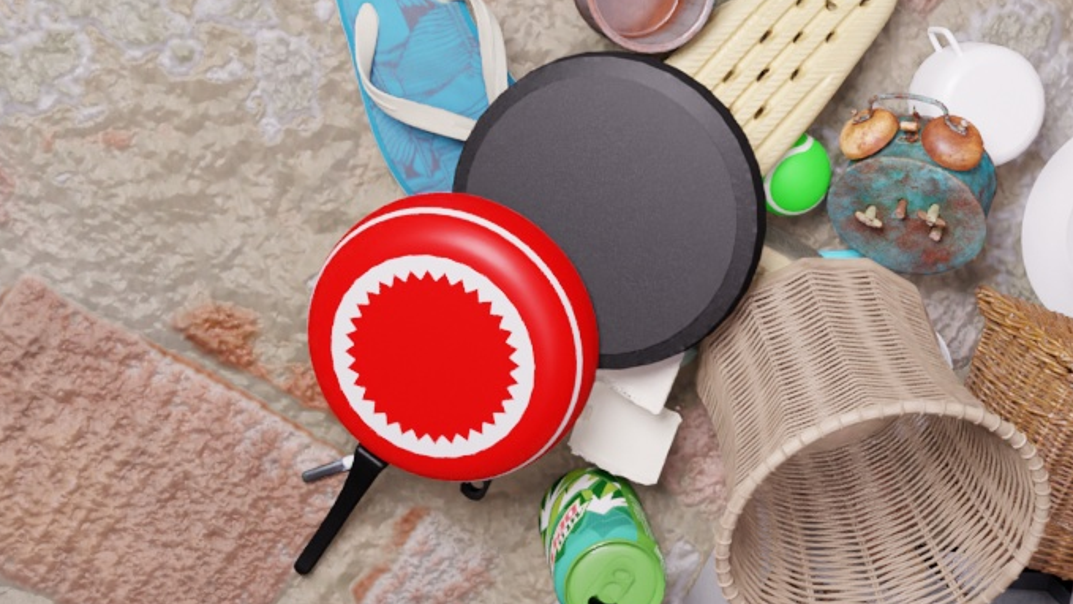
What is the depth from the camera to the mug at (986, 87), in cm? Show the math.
Opposite edges: (927, 31), (1040, 129)
True size across the line of sight ≈ 11.6 cm
Apparent size = √((1040 − 927)² + (129 − 31)²) = 150 px
Focal length ≈ 1450 px
Depth = focal length × true size / apparent size = 1450 × 11.6 / 150 = 112.1 cm
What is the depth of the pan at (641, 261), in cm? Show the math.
Opposite edges: (625, 52), (627, 479)
True size across the line of sight ≈ 30.3 cm
Apparent size = √((627 − 625)² + (479 − 52)²) = 427 px
Depth = focal length × true size / apparent size = 1450 × 30.3 / 427 = 102.9 cm
